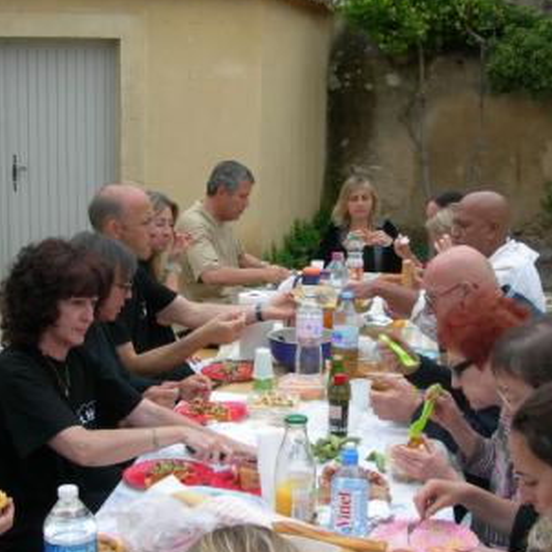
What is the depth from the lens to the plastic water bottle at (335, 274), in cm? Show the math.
Edges: (333, 252), (339, 293)
Actual size parallel to the image plane ≈ 25.8 cm
Size in pixels = √((339 - 333)² + (293 - 252)²) = 41 px
Focal length ≈ 1150 px
Distance = focal length × actual size / size in pixels = 1150 × 25.8 / 41 = 723.7 cm
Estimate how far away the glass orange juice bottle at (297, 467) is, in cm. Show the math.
Edges: (296, 412), (296, 519)
Actual size parallel to the image plane ≈ 31.3 cm
Size in pixels = 519 - 412 = 107 px
Distance = focal length × actual size / size in pixels = 1150 × 31.3 / 107 = 336.4 cm
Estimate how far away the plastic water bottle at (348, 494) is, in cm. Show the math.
Edges: (350, 442), (348, 534)
Actual size parallel to the image plane ≈ 26.7 cm
Size in pixels = √((350 - 348)² + (534 - 442)²) = 92 px
Distance = focal length × actual size / size in pixels = 1150 × 26.7 / 92 = 333.8 cm
